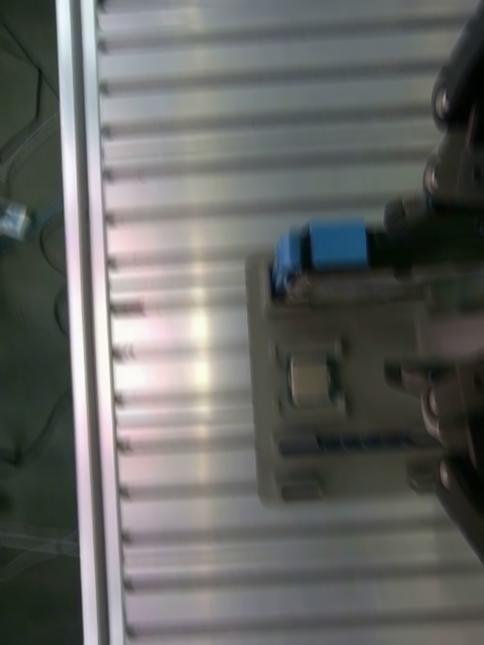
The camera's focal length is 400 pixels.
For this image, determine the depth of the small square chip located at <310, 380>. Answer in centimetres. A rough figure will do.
32
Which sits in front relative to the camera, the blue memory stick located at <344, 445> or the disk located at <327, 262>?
disk
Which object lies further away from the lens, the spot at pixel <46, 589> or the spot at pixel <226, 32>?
spot at pixel <46, 589>
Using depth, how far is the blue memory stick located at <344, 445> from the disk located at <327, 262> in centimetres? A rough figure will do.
18
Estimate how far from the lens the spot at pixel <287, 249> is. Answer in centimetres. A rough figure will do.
19
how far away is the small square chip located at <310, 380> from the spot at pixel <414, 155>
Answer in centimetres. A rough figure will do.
22
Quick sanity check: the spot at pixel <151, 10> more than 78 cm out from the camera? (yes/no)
No
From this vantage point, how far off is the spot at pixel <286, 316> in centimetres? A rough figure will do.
34
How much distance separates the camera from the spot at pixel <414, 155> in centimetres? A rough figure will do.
35
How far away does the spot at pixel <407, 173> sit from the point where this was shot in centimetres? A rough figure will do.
35
